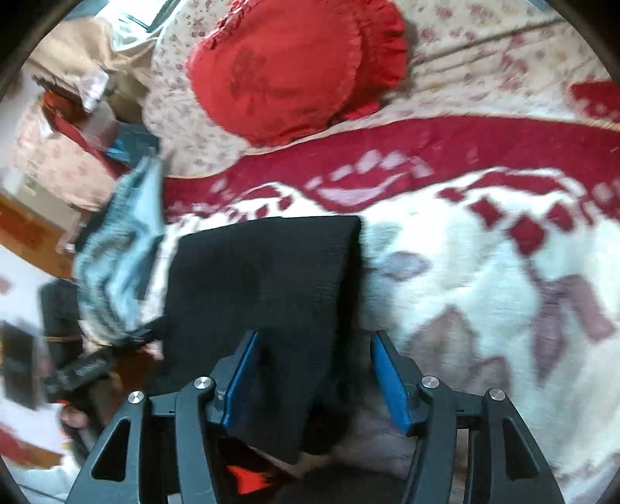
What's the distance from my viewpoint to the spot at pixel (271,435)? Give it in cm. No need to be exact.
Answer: roughly 11 centimeters
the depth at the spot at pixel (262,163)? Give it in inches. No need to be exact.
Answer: roughly 13 inches
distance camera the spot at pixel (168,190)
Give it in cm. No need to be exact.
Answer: roughly 54 centimeters
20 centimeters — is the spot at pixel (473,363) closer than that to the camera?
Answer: yes
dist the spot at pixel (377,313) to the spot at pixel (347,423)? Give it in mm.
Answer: roughly 67 millimeters
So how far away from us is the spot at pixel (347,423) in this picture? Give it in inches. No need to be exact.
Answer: roughly 5 inches
